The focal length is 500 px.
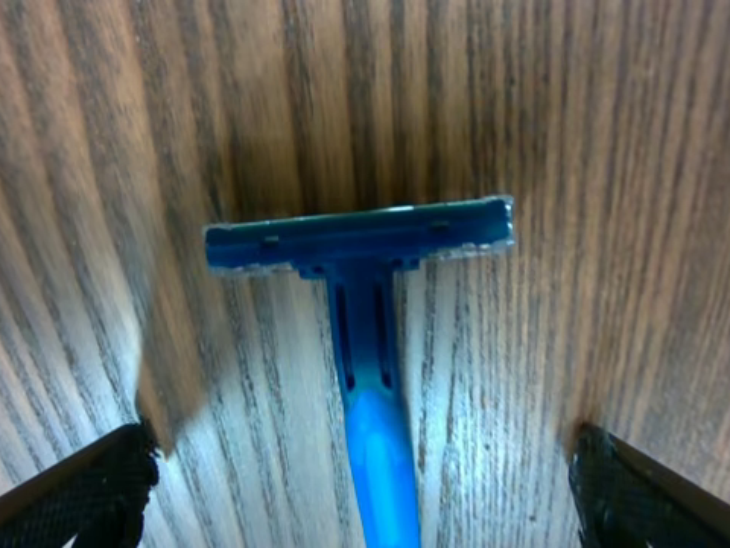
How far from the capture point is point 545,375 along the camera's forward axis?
89 millimetres

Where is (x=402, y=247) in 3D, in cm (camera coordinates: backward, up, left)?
(-6.5, 0.4, -0.5)

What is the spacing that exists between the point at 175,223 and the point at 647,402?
0.089 meters

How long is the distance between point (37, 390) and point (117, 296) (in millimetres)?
30

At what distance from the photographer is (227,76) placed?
0.216ft

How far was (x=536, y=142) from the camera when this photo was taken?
0.069m

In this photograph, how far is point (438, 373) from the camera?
89mm

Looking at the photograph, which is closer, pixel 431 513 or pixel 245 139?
pixel 245 139

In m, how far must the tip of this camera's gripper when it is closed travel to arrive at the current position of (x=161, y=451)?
0.041

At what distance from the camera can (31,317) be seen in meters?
0.085

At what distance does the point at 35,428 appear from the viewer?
99 mm

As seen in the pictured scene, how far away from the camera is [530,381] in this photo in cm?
8.9

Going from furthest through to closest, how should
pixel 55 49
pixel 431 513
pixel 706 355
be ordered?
pixel 431 513 > pixel 706 355 > pixel 55 49

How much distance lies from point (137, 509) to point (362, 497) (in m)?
0.043

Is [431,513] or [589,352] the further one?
[431,513]

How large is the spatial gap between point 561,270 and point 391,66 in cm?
4.1

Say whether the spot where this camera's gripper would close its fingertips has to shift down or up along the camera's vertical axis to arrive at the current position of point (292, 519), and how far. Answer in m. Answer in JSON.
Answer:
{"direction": "down", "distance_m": 0.021}

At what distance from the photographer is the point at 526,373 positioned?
0.290ft

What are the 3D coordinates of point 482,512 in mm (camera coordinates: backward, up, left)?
(-107, -52, -26)

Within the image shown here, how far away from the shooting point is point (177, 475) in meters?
0.104

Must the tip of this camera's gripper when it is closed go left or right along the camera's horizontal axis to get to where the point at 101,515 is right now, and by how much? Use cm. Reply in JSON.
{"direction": "left", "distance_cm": 4.2}

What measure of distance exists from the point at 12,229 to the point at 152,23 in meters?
0.040

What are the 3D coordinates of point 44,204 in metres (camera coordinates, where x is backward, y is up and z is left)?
(-0.075, 0.011, 0.049)

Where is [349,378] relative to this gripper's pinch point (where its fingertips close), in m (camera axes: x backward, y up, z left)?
(0.027, 0.020, 0.001)

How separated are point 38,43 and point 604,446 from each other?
0.342ft

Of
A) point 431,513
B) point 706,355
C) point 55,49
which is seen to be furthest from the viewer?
point 431,513
